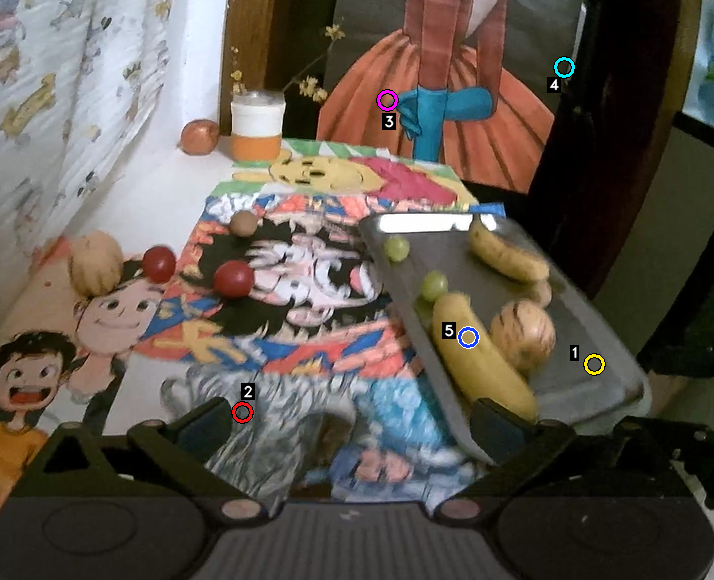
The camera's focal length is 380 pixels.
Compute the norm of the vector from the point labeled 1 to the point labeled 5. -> 14.5 centimetres
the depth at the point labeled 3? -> 79.9 centimetres
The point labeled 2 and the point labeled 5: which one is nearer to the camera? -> The point labeled 2
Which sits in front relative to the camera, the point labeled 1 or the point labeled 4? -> The point labeled 1
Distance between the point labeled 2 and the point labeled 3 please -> 80.2 centimetres
